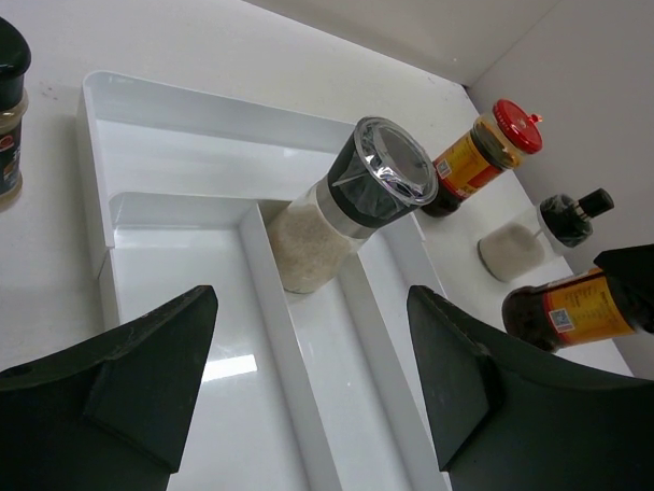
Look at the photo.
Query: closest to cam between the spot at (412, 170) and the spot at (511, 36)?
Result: The nearer one is the spot at (412, 170).
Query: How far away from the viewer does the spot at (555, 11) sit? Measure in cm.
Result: The camera is 71.4 centimeters from the spot at (555, 11).
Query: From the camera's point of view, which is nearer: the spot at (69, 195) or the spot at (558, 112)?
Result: The spot at (69, 195) is in front.
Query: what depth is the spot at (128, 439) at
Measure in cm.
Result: 8.5 centimeters from the camera.
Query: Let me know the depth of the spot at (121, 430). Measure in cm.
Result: Around 8.1 centimeters.
